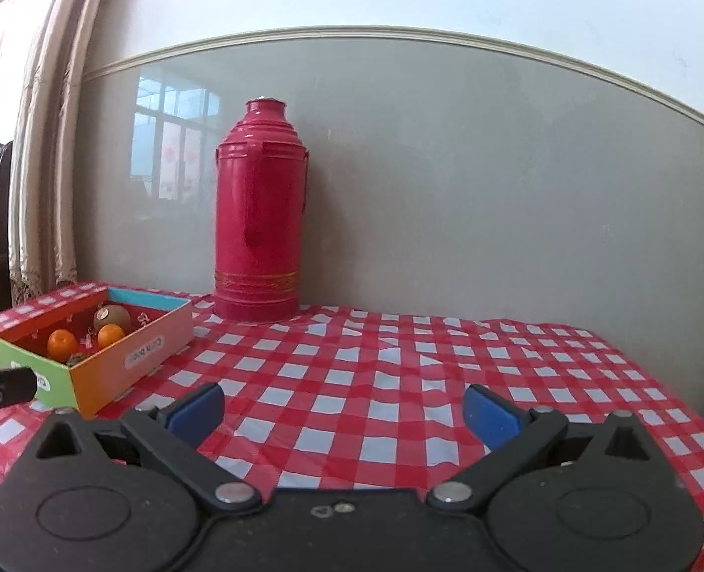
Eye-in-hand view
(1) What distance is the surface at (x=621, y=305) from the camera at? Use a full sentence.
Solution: The distance between the lens and the surface at (x=621, y=305) is 64.9 centimeters.
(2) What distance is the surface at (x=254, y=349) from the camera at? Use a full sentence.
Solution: The distance between the lens and the surface at (x=254, y=349) is 48.6 centimeters.
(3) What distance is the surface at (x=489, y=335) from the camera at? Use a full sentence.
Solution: The distance between the lens and the surface at (x=489, y=335) is 59.0 centimeters.
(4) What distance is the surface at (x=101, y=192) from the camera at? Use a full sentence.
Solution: The distance between the lens and the surface at (x=101, y=192) is 74.1 centimeters.
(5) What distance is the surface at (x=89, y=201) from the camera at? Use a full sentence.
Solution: The distance between the lens and the surface at (x=89, y=201) is 74.9 centimeters.
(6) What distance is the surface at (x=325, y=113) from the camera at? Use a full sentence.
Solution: The distance between the lens and the surface at (x=325, y=113) is 65.4 centimeters.
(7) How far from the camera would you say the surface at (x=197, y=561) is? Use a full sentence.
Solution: Along the camera's viewing axis, the surface at (x=197, y=561) is 3.7 centimeters out.
